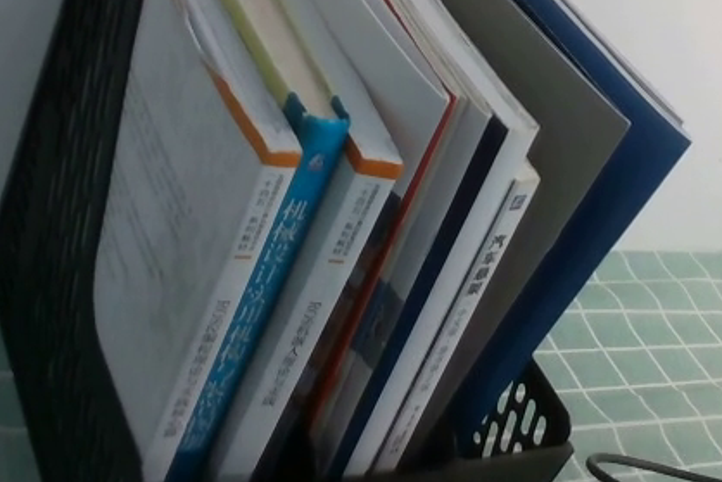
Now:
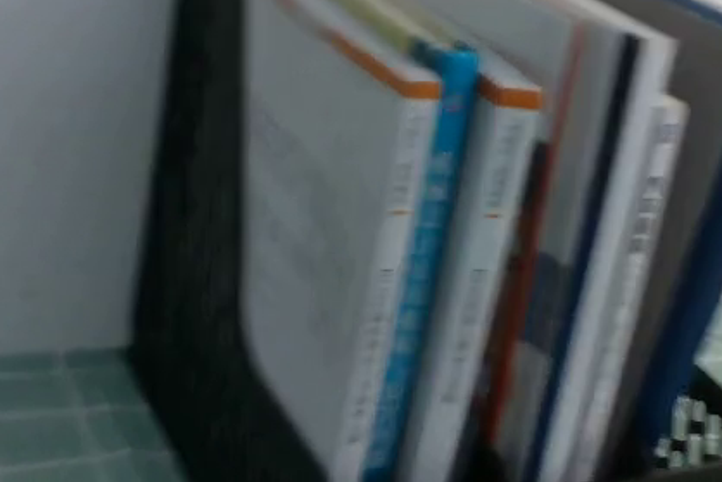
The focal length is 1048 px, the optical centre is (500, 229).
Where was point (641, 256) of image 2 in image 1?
[477, 296]
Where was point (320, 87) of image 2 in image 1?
[186, 108]
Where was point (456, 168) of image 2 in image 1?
[309, 215]
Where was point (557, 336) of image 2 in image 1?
[383, 357]
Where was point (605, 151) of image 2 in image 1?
[451, 214]
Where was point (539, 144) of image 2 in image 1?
[395, 198]
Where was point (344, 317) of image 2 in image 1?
[181, 327]
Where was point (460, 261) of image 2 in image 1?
[298, 294]
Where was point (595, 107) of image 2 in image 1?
[446, 176]
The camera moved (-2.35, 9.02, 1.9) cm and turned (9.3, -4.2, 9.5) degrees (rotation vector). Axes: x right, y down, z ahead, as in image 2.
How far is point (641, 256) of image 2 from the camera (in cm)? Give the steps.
In image 1: (477, 296)
Lens distortion: small
With the camera's turn undone = (477, 296) rotated by (-9.3, 4.2, -9.5) degrees = (580, 466)
Parallax in y = 466 - 256 = 210 px
Pixels from centre = 466 - 229 = 237 px
Depth = (focal length * move down - pixels from centre * move ahead) / parallax = (1048 * 9.02 - 237 * 1.9) / 210 = (9452.96 - 450.3) / 210 = 9002.66 / 210 = 42.9 cm
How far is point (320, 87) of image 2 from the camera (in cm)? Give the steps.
In image 1: (186, 108)
Lens distortion: small
With the camera's turn undone = (186, 108) rotated by (-9.3, 4.2, -9.5) degrees = (267, 325)
Parallax in y = 325 - 87 = 238 px
Pixels from centre = 325 - 229 = 96 px
Depth = (focal length * move down - pixels from centre * move ahead) / parallax = (1048 * 9.02 - 96 * 1.9) / 238 = (9452.96 - 182.4) / 238 = 9270.56 / 238 = 39.0 cm
